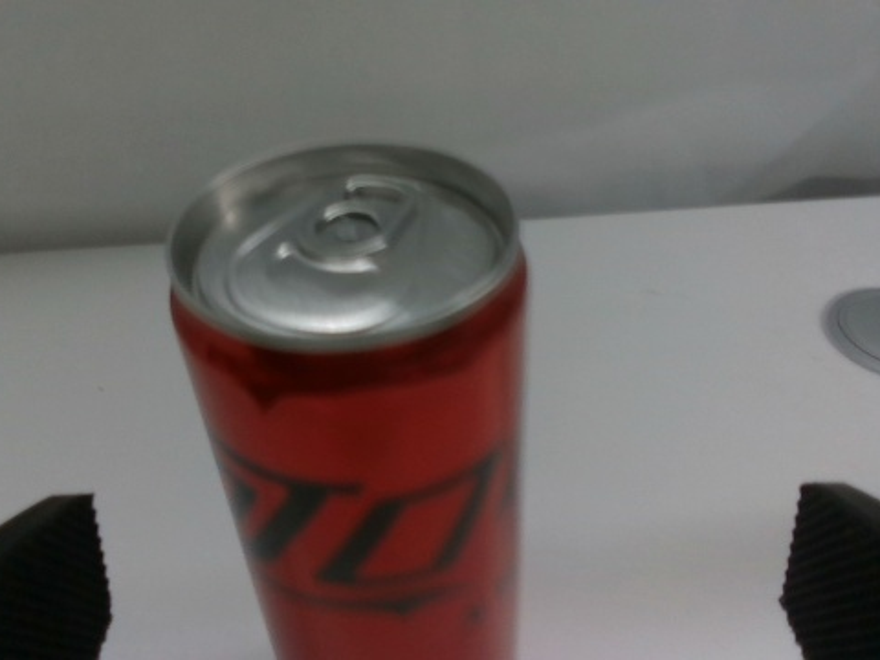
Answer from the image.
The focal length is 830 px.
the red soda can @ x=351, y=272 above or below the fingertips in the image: above
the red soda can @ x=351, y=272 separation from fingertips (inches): 2.3
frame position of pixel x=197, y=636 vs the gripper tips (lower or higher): lower
